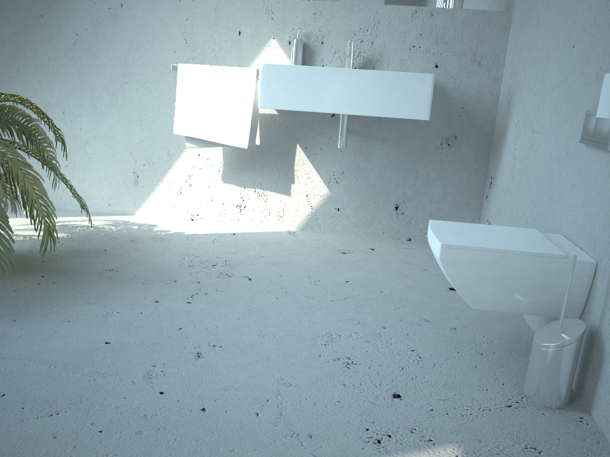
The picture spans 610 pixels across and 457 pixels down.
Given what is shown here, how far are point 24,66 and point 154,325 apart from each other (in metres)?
2.02

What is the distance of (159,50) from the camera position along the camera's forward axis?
2855mm

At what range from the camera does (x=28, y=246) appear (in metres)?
2.47

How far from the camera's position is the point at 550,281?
151 cm

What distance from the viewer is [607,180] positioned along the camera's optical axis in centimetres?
146

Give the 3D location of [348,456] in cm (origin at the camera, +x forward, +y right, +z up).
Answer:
(121, 10, -52)

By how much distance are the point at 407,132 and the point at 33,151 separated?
5.92ft

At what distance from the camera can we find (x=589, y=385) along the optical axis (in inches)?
57.4

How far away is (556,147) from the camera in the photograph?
6.12 ft

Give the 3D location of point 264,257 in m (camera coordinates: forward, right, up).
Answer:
(2.52, -0.19, -0.14)

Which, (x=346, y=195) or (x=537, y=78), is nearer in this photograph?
(x=537, y=78)

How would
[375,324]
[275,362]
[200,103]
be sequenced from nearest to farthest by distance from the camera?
[275,362] < [375,324] < [200,103]

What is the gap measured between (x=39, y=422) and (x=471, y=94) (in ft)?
7.87

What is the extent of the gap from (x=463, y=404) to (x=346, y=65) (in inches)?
72.5

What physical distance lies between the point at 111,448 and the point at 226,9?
2.28 m

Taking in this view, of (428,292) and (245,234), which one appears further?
(245,234)

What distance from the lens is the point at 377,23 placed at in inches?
106

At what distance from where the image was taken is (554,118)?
191cm

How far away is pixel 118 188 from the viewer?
309 cm

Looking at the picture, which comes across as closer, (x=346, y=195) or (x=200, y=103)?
(x=200, y=103)

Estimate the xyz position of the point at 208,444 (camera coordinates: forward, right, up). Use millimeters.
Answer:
(1215, -223, -498)

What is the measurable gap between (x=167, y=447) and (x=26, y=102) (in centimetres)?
166

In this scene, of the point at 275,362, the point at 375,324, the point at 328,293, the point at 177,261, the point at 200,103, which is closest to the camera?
the point at 275,362
